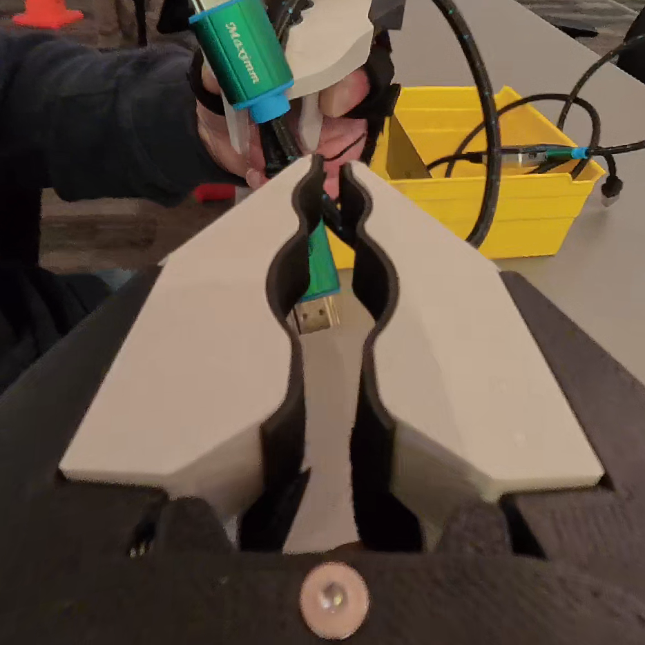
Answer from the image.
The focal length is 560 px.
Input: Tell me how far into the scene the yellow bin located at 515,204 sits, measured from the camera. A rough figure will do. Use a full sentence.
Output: Relative to the camera, the yellow bin located at 515,204 sits at a depth of 19 in.
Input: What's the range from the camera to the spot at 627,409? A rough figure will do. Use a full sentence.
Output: Measured from the camera, the spot at 627,409 is 3 in away.
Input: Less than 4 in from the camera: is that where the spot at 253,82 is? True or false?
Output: False
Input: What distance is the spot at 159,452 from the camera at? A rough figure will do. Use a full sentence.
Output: From the lens, the spot at 159,452 is about 3 in away.
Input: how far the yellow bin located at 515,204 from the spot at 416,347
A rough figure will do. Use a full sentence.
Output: Between the yellow bin located at 515,204 and the spot at 416,347, the distance is 18 in.
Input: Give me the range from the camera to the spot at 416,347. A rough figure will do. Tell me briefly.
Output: The spot at 416,347 is at a depth of 3 in.
